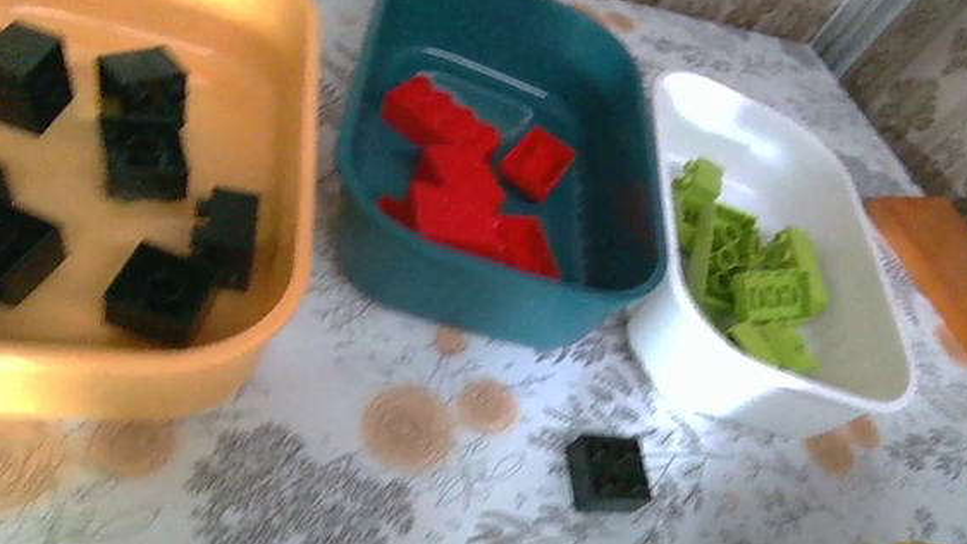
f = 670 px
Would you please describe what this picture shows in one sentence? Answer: Orange, teal and white containers holding black, red and green toy bricks sit on a patterned surface, with one black brick lying outside them.
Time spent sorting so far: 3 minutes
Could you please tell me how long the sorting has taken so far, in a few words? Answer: 3 minutes so far
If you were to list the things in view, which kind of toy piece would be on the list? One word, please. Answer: Bricks
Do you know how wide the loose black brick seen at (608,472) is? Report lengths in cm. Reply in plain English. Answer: To grasp the loose black brick seen at (608,472), the gripper must open about 3.6 centimeters.
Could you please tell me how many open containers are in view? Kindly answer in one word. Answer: Three
